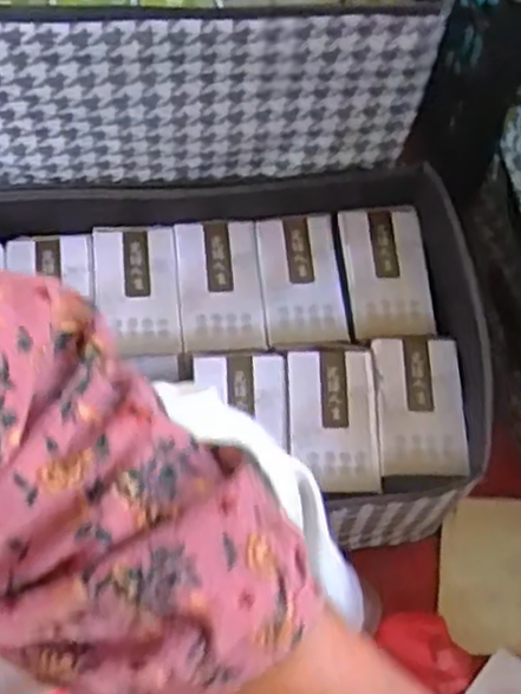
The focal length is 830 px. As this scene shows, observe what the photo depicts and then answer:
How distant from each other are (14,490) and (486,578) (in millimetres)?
592

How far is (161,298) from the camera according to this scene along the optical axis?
68.7 cm

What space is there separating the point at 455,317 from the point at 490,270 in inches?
4.43

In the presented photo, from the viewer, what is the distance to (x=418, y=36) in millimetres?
577

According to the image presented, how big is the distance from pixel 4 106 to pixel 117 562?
464 mm

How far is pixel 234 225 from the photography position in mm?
720

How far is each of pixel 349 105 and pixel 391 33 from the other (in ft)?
0.227

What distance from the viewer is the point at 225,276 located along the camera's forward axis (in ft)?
2.297

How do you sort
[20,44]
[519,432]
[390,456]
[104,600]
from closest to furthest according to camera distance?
[104,600] → [20,44] → [390,456] → [519,432]

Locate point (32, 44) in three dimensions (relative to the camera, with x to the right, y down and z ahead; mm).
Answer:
(-142, -187, 544)

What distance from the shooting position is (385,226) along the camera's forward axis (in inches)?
28.72

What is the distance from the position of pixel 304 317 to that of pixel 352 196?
112mm

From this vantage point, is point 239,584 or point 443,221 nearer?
point 239,584

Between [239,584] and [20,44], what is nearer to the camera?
[239,584]

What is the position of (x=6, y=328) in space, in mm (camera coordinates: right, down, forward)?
(-65, -5, 214)

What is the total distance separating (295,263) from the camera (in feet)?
2.305

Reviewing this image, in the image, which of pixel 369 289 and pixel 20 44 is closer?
pixel 20 44

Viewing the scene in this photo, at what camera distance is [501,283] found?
0.767 meters

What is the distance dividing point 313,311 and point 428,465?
157 millimetres

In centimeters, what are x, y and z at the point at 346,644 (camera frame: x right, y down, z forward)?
(2.6, 9.0, 24.3)

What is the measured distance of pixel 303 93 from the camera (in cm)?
61.1

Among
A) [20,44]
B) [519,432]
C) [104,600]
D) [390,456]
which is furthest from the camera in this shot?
[519,432]

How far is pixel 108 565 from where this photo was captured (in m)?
0.216
